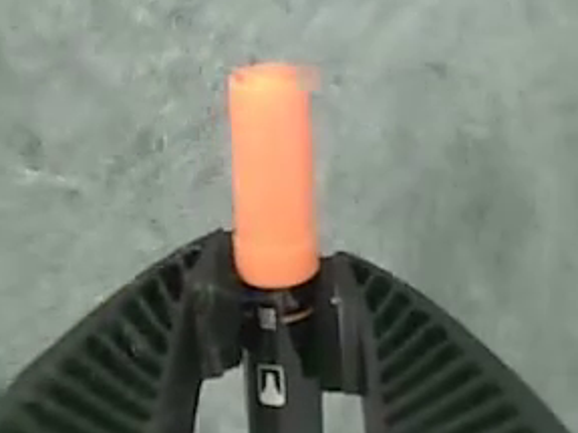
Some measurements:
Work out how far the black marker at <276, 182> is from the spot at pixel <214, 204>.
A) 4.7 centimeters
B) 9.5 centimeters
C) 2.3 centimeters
B) 9.5 centimeters
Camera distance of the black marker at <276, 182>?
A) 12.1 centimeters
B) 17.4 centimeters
A) 12.1 centimeters
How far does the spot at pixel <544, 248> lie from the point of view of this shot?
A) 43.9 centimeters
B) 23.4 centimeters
B) 23.4 centimeters
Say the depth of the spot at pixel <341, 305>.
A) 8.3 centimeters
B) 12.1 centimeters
B) 12.1 centimeters
